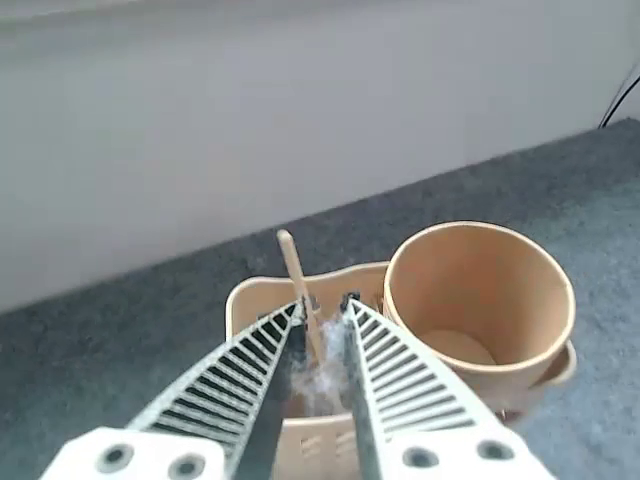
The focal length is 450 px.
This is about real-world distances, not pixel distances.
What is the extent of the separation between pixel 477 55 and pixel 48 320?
46.2 cm

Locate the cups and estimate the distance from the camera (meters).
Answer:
(478, 300), 0.232 meters

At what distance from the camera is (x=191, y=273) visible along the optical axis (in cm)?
43.2

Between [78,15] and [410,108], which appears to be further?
[410,108]

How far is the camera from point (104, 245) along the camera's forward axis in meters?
0.405

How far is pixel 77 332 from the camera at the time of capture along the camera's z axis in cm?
38.9

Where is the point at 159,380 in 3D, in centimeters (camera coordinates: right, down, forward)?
(-12.7, 11.2, 35.8)

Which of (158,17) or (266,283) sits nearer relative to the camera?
(266,283)

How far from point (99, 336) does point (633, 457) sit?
41.7cm

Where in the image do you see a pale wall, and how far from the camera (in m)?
[299,111], 0.394 m

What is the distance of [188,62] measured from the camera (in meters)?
0.327

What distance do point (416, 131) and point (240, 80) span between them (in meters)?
0.200

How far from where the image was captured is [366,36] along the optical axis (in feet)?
1.213

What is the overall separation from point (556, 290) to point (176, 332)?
0.996 feet

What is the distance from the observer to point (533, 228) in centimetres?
47.0

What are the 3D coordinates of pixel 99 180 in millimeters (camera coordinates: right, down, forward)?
(-175, -47, 361)

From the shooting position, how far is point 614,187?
0.515 metres

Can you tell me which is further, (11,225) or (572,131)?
(572,131)

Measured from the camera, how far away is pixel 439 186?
519mm
